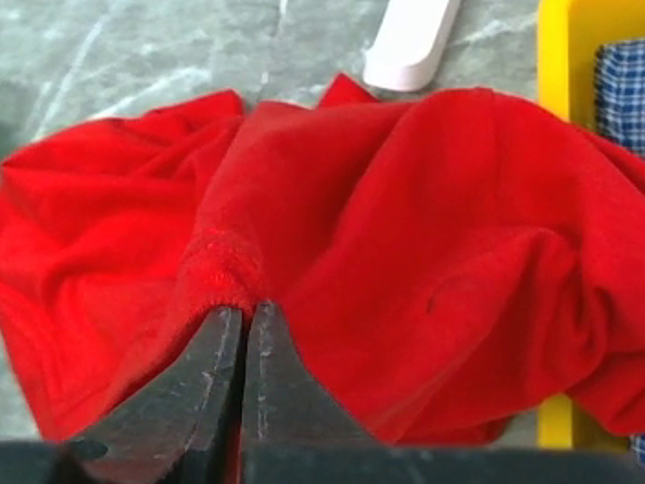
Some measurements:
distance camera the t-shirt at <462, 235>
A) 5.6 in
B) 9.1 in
B
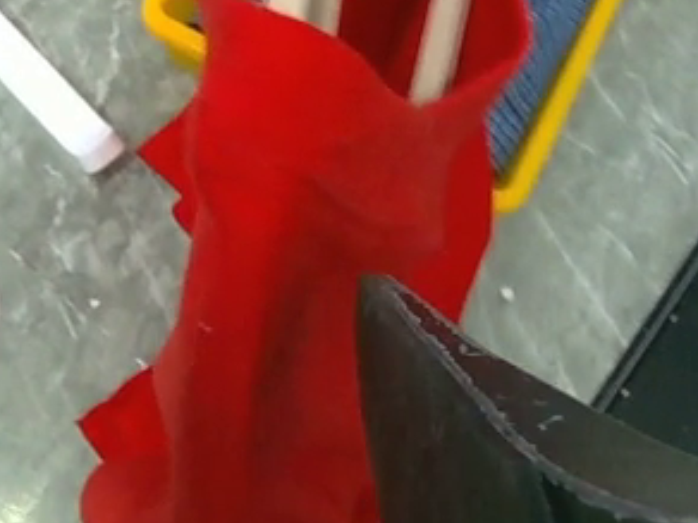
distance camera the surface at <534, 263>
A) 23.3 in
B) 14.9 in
A
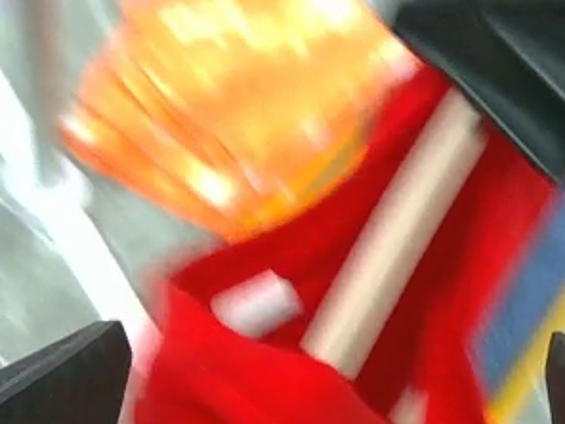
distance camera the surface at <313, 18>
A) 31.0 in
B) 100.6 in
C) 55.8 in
A
